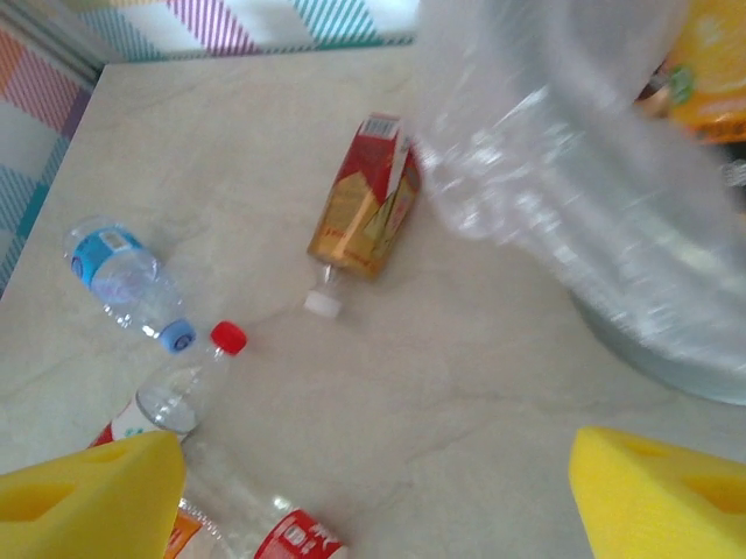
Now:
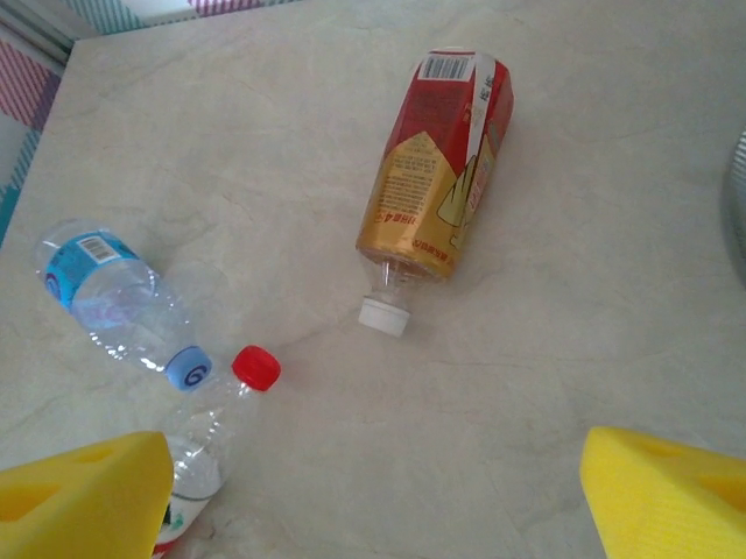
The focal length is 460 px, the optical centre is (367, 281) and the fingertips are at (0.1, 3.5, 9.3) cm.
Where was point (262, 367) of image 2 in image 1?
[233, 338]
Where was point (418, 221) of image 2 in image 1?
[348, 236]
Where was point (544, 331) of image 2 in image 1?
[438, 322]
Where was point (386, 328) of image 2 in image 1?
[324, 314]
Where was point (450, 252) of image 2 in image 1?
[372, 259]
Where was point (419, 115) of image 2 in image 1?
[357, 160]
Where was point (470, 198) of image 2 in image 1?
[390, 222]
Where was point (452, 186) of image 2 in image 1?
[375, 213]
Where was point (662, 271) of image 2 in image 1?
[520, 284]
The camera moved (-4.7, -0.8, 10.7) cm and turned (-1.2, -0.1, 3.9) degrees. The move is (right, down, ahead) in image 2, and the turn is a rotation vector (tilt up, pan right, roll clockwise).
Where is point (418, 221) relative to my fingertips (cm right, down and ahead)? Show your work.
Same point in image 1: (348, 236)
Lens distortion: small
Corrected for the turn = (348, 236) rotated by (1.2, 0.1, -3.9) degrees = (345, 228)
Shift in x = 345 - 418 = -73 px
Pixels from centre = 345 - 367 = -22 px
Depth = (focal length * move right - pixels from centre * move ahead) / shift = (460 * (-4.7) - (-22) * 10.7) / (-73) = (-2162 - (-235.4)) / (-73) = -1926.6 / (-73) = 26.4 cm
Right of the camera = (x - centre x) * depth / focal length = (418 - 367) * 26.4 / 460 = 2.9 cm
Down from the camera = (y - centre y) * depth / focal length = (221 - 281) * 26.4 / 460 = -3.4 cm
Offset = (right, down, depth) - fingertips = (2.9, -3.4, 26.4) - (0.1, 3.5, 9.3) = (2.8, -6.9, 17.1) cm
Would closing now pinch that exact spot? no
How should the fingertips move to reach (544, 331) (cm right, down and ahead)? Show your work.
Same point in image 1: (438, 322)
Lens distortion: small
Corrected for the turn = (438, 322) rotated by (1.2, 0.1, -3.9) degrees = (441, 307)
Shift in x = 441 - 544 = -103 px
Pixels from centre = 441 - 367 = 74 px
Depth = (focal length * move right - pixels from centre * move ahead) / shift = (460 * (-4.7) - 74 * 10.7) / (-103) = (-2162 - 791.8) / (-103) = -2953.8 / (-103) = 28.7 cm
Right of the camera = (x - centre x) * depth / focal length = (544 - 367) * 28.7 / 460 = 11.0 cm
Down from the camera = (y - centre y) * depth / focal length = (331 - 281) * 28.7 / 460 = 3.1 cm
Offset = (right, down, depth) - fingertips = (11.0, 3.1, 28.7) - (0.1, 3.5, 9.3) = (10.9, -0.4, 19.4) cm
Would closing now pinch that exact spot? no
